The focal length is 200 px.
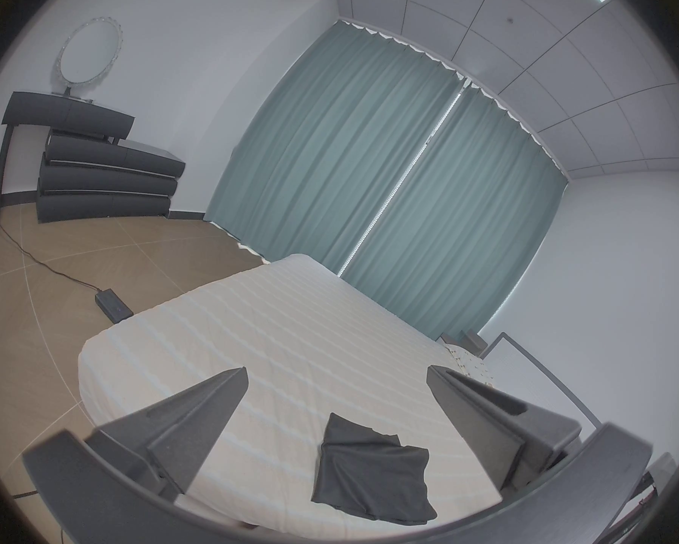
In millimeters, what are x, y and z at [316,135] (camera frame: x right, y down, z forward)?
(-216, -1297, 1641)

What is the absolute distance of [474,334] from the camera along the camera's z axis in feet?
6.053

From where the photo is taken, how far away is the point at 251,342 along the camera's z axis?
0.478 meters

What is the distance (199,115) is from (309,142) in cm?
104.4

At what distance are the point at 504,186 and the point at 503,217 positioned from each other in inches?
12.75

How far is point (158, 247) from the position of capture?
107.6cm

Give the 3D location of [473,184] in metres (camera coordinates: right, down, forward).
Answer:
(1.279, -0.846, 1.569)

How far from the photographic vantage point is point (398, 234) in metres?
1.753

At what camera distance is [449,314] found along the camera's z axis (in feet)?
6.184

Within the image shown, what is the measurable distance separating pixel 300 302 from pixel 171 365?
1.900ft

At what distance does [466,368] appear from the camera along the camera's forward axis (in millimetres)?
1264

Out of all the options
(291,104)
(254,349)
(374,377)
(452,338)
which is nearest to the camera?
(254,349)

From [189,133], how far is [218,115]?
0.300 m

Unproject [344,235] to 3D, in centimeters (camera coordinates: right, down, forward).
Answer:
(4.9, -34.1, 180.2)

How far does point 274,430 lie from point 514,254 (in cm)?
244.6

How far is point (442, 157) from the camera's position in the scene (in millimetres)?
1548

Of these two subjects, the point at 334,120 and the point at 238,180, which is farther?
the point at 238,180

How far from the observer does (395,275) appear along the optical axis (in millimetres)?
1846

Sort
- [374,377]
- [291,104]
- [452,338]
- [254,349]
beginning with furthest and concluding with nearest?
[452,338], [291,104], [374,377], [254,349]

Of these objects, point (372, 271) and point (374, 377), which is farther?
point (372, 271)

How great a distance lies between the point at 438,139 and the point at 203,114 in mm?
2118

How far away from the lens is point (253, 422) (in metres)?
0.298
